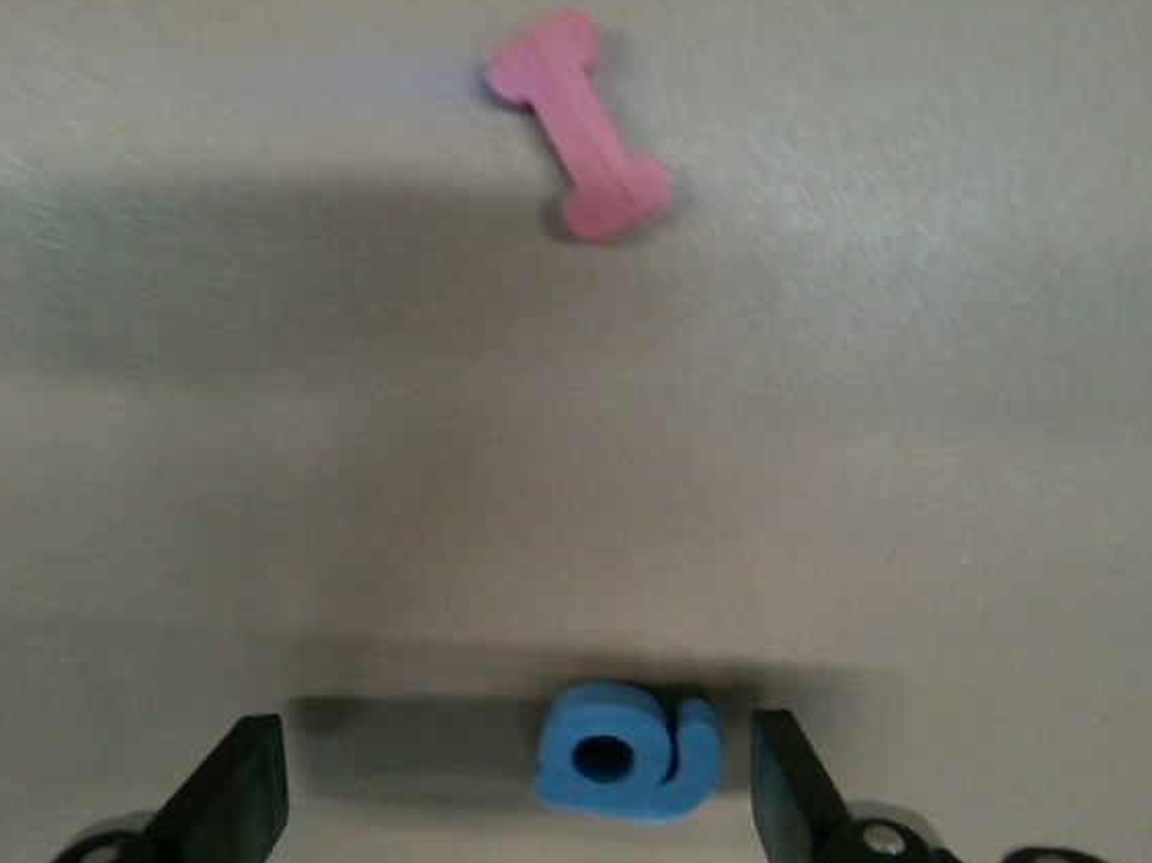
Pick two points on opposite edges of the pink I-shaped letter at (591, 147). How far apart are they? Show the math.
True span ≈ 3.3 cm
Edges: (526, 30), (636, 227)
Apparent span = sqrt((636 - 526)^2 + (227 - 30)^2) = 226 px
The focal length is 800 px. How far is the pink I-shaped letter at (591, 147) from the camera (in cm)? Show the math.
Depth = focal length * true span / apparent span = 800 * 3.3 / 226 = 11.7 cm
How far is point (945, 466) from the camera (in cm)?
13.6
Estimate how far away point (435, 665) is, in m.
0.144
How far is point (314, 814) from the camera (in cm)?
15.2
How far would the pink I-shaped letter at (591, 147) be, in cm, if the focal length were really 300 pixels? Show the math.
Depth = focal length * true span / apparent span = 300 * 3.3 / 226 = 4.4 cm
